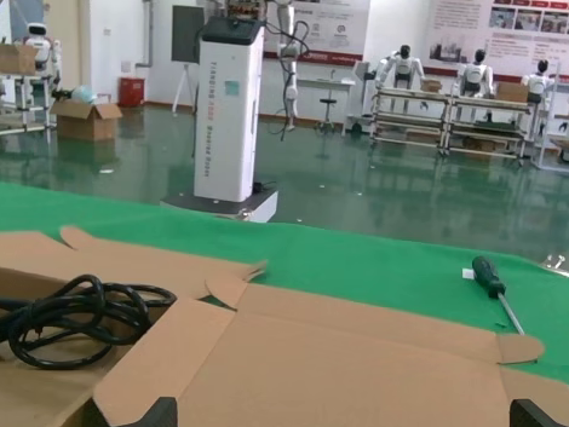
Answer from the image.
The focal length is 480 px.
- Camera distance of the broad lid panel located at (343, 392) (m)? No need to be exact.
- 0.3 m
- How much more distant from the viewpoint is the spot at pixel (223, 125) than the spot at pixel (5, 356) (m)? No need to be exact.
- 2.1 m
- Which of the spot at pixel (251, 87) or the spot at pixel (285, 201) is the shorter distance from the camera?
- the spot at pixel (251, 87)
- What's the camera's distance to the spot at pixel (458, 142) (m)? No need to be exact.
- 6.1 m
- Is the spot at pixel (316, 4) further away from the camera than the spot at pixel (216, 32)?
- yes
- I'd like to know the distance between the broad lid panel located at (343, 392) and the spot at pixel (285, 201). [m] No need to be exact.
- 3.4 m
